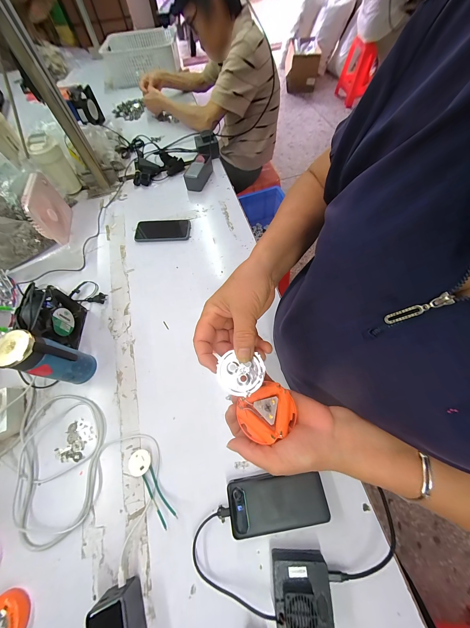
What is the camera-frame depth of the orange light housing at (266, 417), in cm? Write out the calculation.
Edge pixels: (242, 432), (292, 398)
True span across the line of sight ≈ 6.6 cm
Span in the image = √((292 − 242)² + (432 − 398)²) = 60 px
Focal length ≈ 220 px
Depth = focal length × true span ÷ span in the image = 220 × 6.6 ÷ 60 = 24.2 cm
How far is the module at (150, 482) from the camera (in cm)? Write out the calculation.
Edge pixels: (132, 452), (166, 529)
True span across the line of sight ≈ 14.6 cm
Span in the image = √((166 − 132)² + (529 − 452)²) = 84 px
Depth = focal length × true span ÷ span in the image = 220 × 14.6 ÷ 84 = 38.2 cm
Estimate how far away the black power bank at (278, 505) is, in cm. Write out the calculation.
Edge pixels: (229, 511), (324, 492)
True span across the line of sight ≈ 16.1 cm
Span in the image = √((324 − 229)² + (511 − 492)²) = 97 px
Depth = focal length × true span ÷ span in the image = 220 × 16.1 ÷ 97 = 36.5 cm
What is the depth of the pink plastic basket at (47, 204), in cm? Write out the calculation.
Edge pixels: (26, 183), (69, 240)
True span across the line of sight ≈ 20.2 cm
Span in the image = √((69 − 26)² + (240 − 183)²) = 71 px
Depth = focal length × true span ÷ span in the image = 220 × 20.2 ÷ 71 = 62.6 cm
